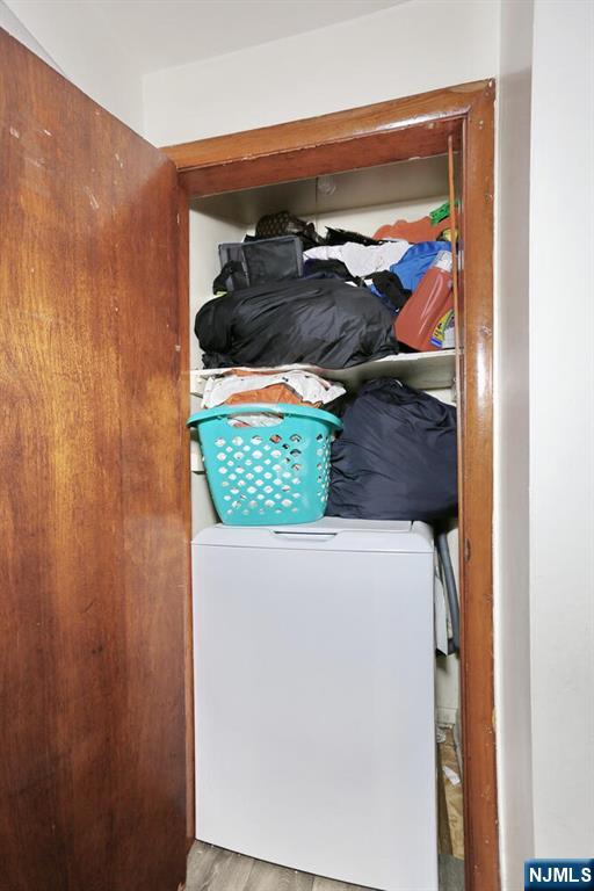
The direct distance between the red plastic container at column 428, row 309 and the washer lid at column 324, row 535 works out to 0.73 m.
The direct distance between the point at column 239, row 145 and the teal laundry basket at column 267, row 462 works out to 0.89 m.
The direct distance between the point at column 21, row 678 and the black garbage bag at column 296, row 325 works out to 1.08 m.
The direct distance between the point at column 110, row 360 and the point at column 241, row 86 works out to 0.89 m.
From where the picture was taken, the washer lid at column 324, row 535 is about 1.48 m away.
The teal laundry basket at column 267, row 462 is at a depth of 1.50 m.
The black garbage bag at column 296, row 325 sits 1.51 m from the camera.
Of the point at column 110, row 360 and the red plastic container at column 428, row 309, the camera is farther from the red plastic container at column 428, row 309.
